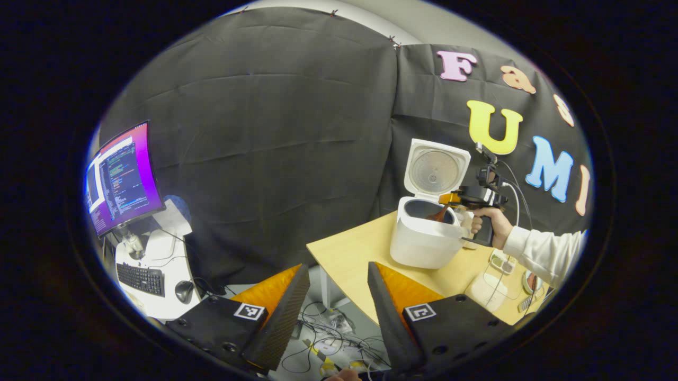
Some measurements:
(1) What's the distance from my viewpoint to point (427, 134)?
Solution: 101.2 centimetres
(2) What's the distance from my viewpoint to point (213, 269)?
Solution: 76.5 centimetres
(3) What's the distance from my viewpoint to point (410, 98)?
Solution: 101.9 centimetres
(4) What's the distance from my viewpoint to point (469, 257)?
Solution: 55.5 centimetres
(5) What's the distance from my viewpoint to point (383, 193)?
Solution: 147.2 centimetres
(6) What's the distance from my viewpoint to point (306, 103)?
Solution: 75.7 centimetres
